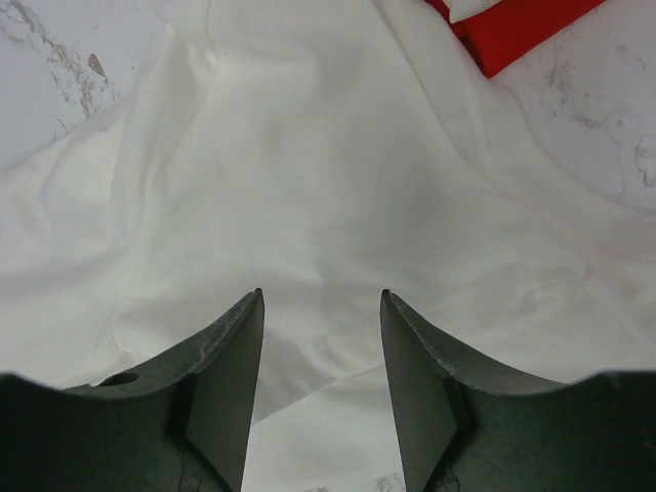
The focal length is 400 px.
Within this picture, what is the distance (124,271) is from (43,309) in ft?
0.20

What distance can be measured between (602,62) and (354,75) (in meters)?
0.11

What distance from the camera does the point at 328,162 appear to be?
0.648ft

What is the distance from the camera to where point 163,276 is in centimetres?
22.0

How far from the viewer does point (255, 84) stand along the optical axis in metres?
0.20

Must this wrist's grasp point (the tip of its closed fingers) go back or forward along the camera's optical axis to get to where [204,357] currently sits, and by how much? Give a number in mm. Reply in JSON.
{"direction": "back", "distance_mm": 61}

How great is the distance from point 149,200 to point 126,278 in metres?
0.05

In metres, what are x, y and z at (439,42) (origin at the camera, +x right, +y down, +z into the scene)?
(0.052, -0.095, 0.184)

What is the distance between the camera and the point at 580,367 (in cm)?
17.4

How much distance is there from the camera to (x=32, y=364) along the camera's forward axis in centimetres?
24.1

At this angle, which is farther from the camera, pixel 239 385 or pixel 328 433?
pixel 328 433

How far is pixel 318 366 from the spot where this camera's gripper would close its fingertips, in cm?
6.6

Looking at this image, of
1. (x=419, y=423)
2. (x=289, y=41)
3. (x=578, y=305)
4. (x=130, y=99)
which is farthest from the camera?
(x=130, y=99)

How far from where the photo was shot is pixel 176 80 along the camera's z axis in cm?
21.5

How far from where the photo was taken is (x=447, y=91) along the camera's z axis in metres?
0.18

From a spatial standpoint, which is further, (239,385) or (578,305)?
(578,305)

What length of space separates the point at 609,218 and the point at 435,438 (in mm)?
146

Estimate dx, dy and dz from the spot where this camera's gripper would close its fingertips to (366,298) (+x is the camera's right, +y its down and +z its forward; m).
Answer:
(0.022, 0.005, 0.047)

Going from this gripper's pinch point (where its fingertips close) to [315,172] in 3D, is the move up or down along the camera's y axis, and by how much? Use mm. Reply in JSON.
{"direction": "up", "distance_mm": 58}

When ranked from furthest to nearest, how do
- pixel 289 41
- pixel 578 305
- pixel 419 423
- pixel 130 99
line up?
1. pixel 130 99
2. pixel 289 41
3. pixel 578 305
4. pixel 419 423

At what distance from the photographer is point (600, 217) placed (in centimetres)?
17.2

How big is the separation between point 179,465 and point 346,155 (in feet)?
0.51

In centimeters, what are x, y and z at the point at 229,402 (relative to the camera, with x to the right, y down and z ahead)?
(-2.4, 3.8, 9.7)

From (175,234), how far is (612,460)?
0.21 meters

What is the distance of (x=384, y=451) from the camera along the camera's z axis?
196 millimetres

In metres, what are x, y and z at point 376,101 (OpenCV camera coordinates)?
(0.024, -0.069, 0.191)

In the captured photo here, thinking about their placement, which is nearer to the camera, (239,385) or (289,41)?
(239,385)
